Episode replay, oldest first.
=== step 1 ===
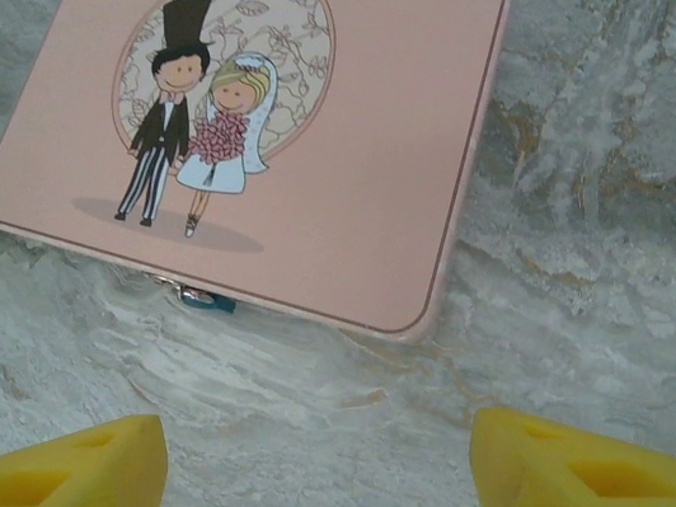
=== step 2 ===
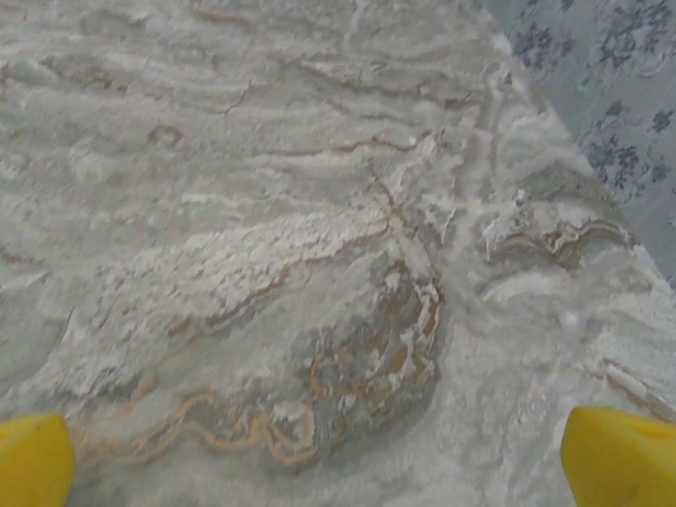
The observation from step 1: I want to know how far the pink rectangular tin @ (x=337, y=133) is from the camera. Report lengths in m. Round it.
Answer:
I'd estimate 0.21 metres.
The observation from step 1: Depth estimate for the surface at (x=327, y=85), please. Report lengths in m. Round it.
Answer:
Depth: 0.22 metres.
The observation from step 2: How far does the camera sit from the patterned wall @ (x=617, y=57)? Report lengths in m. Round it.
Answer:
0.33 metres from the camera.
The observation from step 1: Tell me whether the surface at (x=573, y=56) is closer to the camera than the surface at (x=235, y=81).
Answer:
No.
